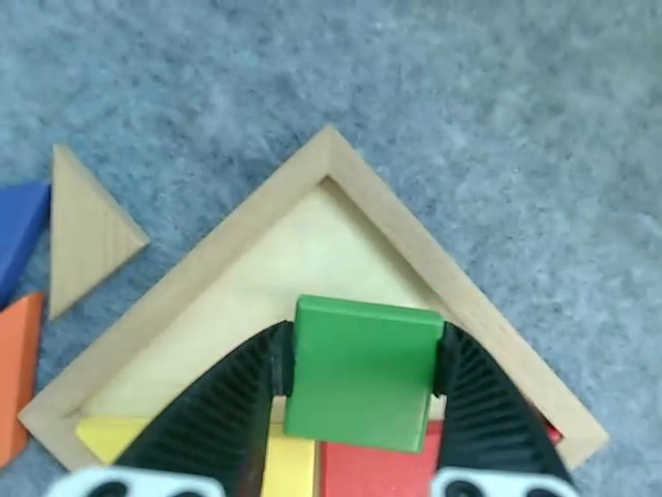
<question>How far away does the yellow triangle at x=291, y=472 sit from the point where this was shot? Measure in cm.</question>
<answer>13</answer>
<question>How far into the scene is the green square at x=360, y=379, counting from the camera? Measure in cm.</question>
<answer>12</answer>
<question>What's the depth of the point at x=418, y=53 in this frame? Measure in cm.</question>
<answer>14</answer>
